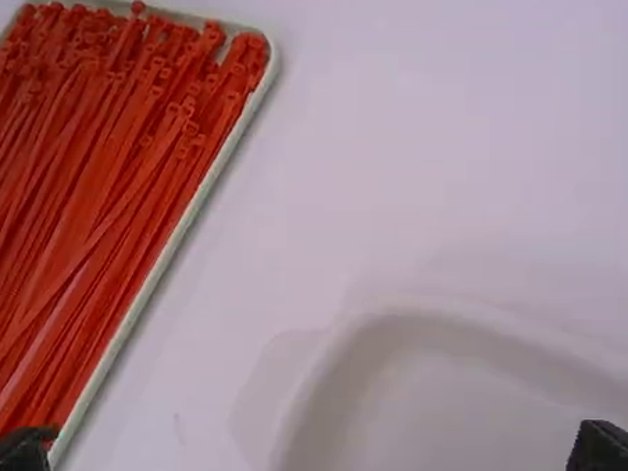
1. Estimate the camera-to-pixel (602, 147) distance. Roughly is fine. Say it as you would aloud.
two hundred seventy-nine millimetres
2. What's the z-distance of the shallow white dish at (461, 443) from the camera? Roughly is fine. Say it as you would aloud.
two hundred forty-two millimetres
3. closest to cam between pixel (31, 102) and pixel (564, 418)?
pixel (564, 418)
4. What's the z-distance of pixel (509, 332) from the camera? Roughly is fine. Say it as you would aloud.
two hundred twenty-six millimetres
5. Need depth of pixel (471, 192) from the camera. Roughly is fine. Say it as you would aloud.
two hundred ninety millimetres
